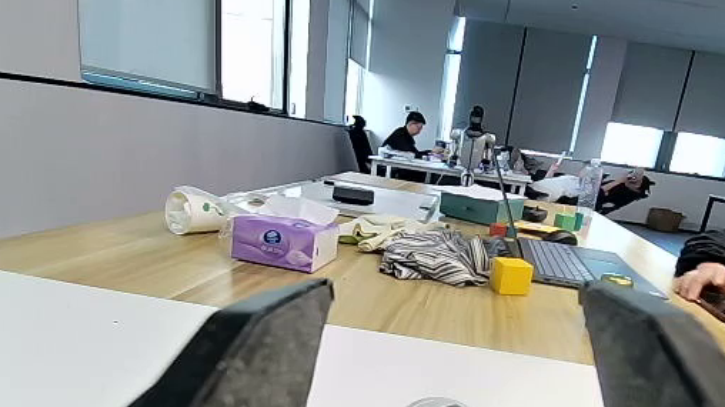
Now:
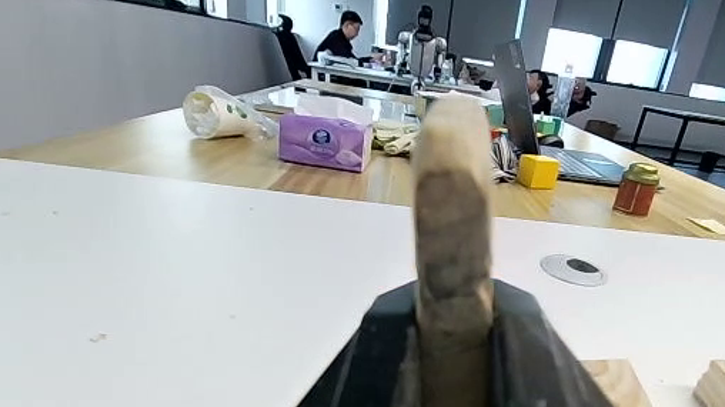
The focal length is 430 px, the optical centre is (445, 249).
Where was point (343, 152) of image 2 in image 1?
[292, 252]
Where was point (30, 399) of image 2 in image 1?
out of view
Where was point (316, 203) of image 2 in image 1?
[195, 316]
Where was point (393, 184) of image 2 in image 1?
[338, 287]
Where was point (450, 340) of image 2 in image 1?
moved
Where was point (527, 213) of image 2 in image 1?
[467, 330]
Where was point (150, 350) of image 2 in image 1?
out of view
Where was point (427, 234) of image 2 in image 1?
moved
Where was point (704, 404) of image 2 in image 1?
out of view
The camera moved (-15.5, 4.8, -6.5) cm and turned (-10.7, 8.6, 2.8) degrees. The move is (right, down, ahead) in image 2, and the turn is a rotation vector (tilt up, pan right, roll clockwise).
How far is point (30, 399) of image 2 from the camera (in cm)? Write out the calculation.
In image 1: out of view, so can't triangulate
Estimated depth: about 18.6 cm
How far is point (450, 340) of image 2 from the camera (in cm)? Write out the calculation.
In image 1: it moved, so can't triangulate
Estimated depth: about 7.0 cm
